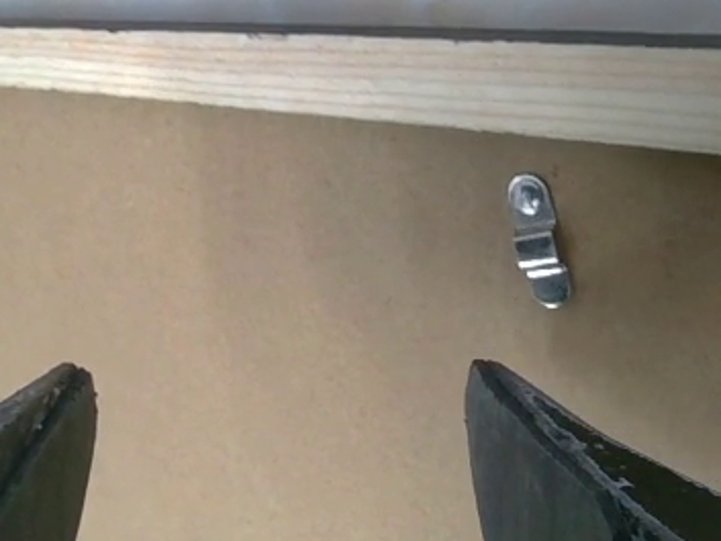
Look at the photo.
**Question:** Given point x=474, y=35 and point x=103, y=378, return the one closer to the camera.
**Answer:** Point x=474, y=35

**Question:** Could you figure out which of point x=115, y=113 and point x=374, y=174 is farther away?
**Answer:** Point x=115, y=113

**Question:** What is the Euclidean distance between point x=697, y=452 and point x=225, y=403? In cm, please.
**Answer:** Roughly 11.5 cm

